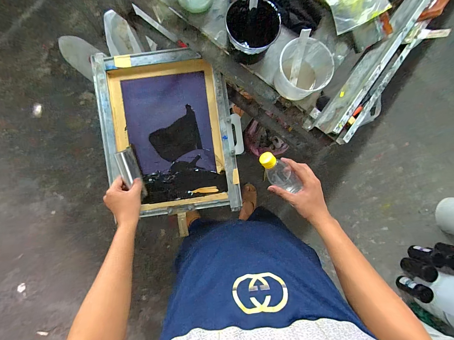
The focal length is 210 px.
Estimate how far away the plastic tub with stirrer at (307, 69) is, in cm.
51.4
